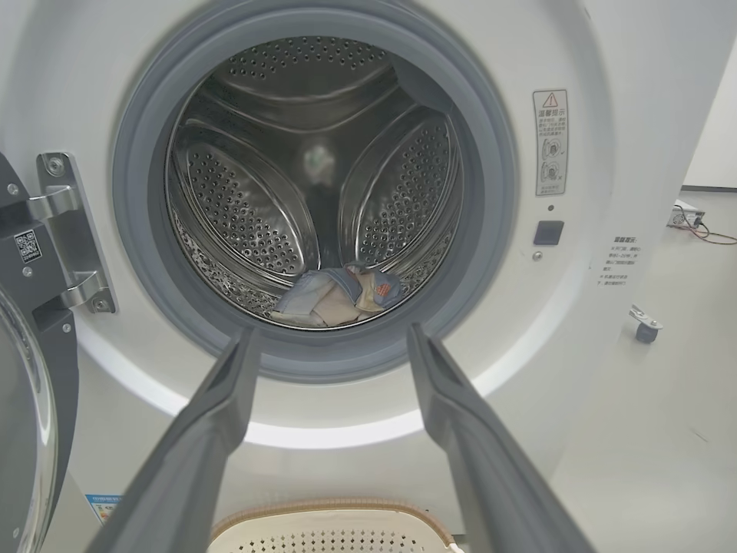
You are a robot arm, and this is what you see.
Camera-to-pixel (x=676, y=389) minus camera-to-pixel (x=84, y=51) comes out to 24 inches.
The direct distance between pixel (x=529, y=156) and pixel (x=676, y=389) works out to 32 inches.
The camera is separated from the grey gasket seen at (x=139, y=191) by 10 inches.
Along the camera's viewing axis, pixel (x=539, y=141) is 11 inches out.
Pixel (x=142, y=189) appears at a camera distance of 10 inches.
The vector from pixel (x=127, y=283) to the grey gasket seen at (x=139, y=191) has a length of 3 inches.
